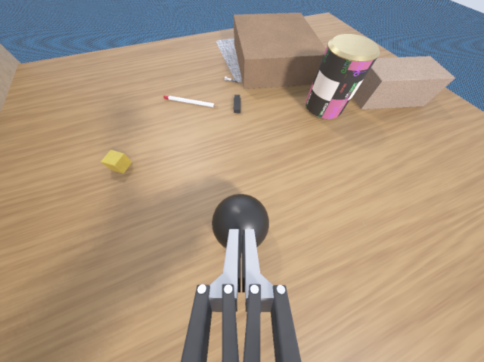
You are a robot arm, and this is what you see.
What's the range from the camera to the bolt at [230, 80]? The bolt at [230, 80] lies at roughly 37.9 centimeters from the camera.
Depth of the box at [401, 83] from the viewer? From the viewpoint of this photo, the box at [401, 83] is 30.1 centimeters away.
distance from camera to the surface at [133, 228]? The z-distance from the camera to the surface at [133, 228] is 22.7 centimeters.
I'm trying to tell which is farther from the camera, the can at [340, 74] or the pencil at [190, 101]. Of the can at [340, 74] and the pencil at [190, 101], the one with the larger depth is the pencil.
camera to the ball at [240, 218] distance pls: The camera sees the ball at [240, 218] at a depth of 16.8 centimeters.
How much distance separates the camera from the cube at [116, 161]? The cube at [116, 161] sits 24.9 centimeters from the camera.
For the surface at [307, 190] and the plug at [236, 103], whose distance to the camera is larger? Checking the surface at [307, 190] against the plug at [236, 103], the farther from the camera turns out to be the plug at [236, 103].
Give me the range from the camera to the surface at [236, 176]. By my estimate, the surface at [236, 176] is 26.7 centimeters from the camera.
